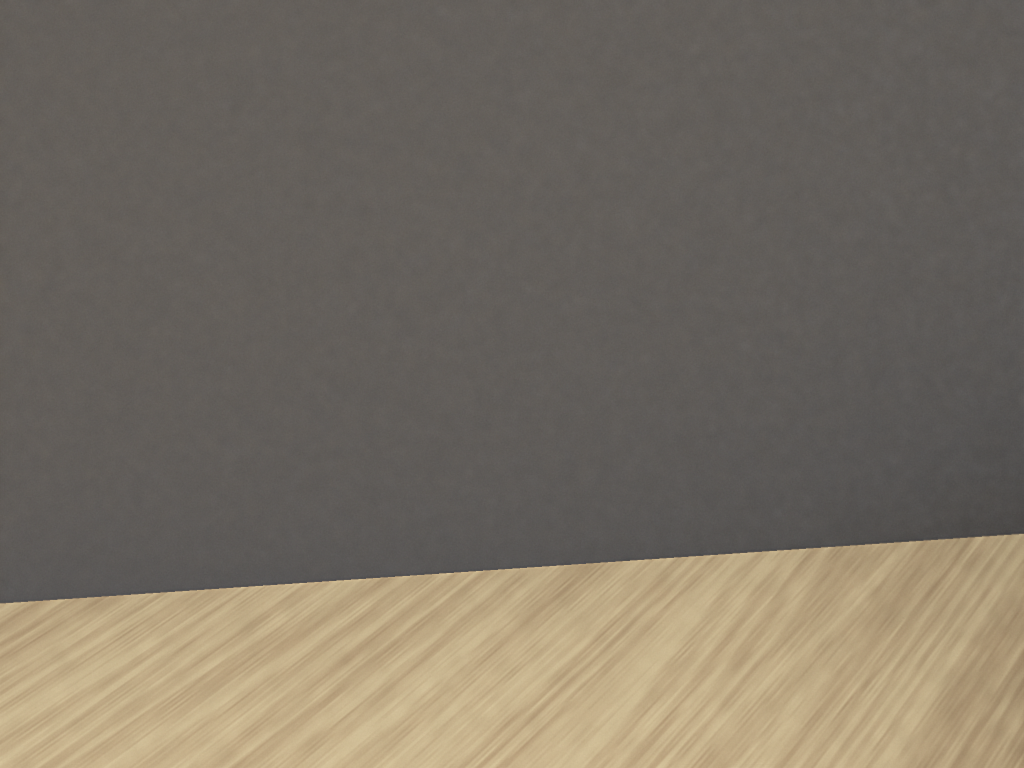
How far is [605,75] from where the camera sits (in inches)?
4.57

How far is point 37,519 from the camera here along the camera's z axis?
17.6cm

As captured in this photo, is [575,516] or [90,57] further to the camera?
[575,516]

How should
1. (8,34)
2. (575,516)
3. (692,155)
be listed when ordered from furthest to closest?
(575,516) → (692,155) → (8,34)

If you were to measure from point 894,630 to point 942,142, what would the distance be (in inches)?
4.72

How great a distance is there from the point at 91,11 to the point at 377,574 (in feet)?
0.447

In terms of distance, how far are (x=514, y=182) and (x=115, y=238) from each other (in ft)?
0.197

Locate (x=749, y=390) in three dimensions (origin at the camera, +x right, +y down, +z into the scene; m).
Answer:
(0.046, 0.001, 0.167)

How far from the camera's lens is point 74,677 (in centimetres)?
18.6

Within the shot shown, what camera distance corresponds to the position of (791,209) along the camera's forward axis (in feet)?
0.445

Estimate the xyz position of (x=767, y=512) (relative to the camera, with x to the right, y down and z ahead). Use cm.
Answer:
(6.0, 3.0, 20.0)

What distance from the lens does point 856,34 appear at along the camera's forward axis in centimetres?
11.5

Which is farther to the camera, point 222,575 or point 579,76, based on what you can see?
point 222,575

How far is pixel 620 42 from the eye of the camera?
0.113m

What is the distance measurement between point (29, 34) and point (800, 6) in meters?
0.097

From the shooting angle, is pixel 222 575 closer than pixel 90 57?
No

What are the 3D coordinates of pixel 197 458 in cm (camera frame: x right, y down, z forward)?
(-6.1, 1.4, 16.6)

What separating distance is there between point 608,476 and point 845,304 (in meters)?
0.060

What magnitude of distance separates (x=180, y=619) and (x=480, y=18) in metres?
0.151

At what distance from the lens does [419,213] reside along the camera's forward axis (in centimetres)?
13.0

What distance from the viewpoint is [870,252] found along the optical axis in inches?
5.67

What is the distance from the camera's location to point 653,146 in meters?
0.125

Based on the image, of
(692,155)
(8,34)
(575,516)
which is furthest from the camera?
(575,516)
